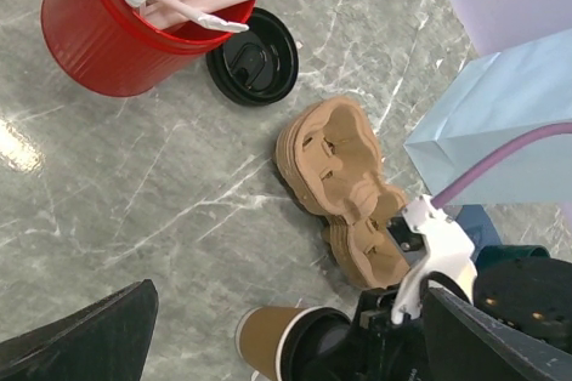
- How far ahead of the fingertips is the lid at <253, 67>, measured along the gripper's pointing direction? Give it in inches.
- roughly 13.7 inches
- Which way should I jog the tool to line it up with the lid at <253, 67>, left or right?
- left
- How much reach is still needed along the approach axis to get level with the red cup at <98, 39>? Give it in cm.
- roughly 21.6 centimeters
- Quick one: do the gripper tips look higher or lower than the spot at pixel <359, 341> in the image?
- higher
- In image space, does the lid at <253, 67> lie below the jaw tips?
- no
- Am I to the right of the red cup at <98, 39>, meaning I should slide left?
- yes
